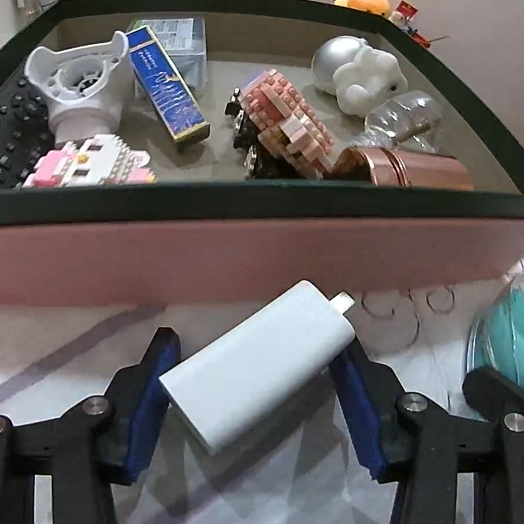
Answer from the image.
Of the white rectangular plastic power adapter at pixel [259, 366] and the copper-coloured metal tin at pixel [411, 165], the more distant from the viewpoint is the copper-coloured metal tin.
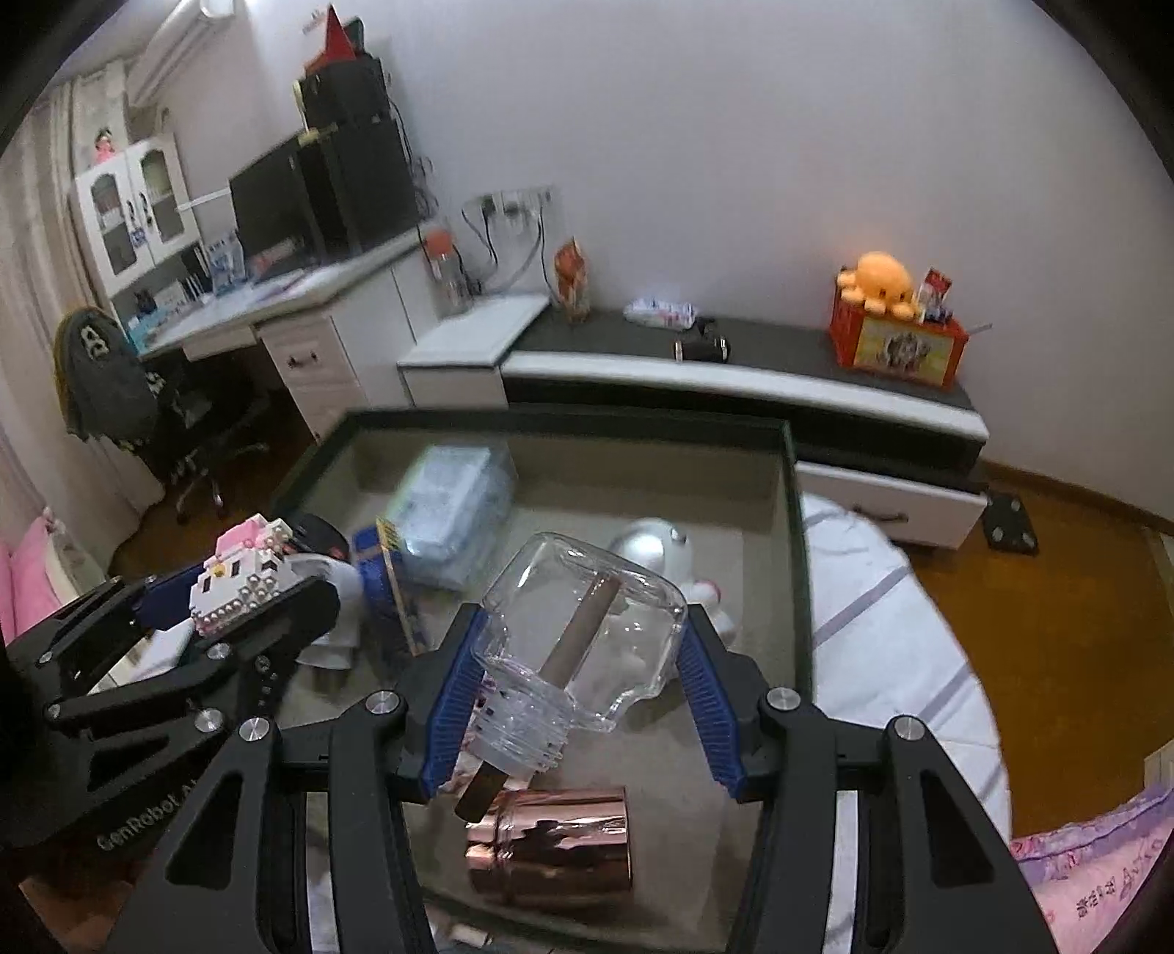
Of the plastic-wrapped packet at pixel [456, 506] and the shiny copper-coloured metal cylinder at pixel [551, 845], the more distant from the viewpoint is the plastic-wrapped packet.
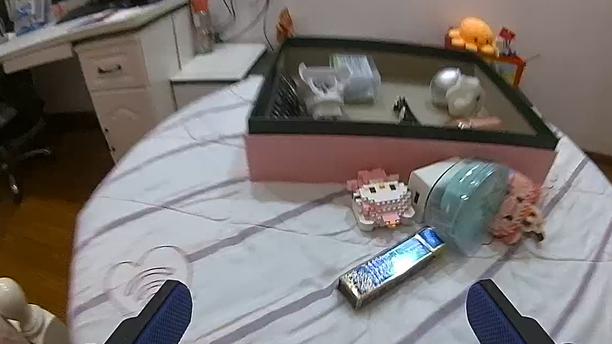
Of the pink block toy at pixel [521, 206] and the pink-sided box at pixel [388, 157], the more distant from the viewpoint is the pink-sided box.
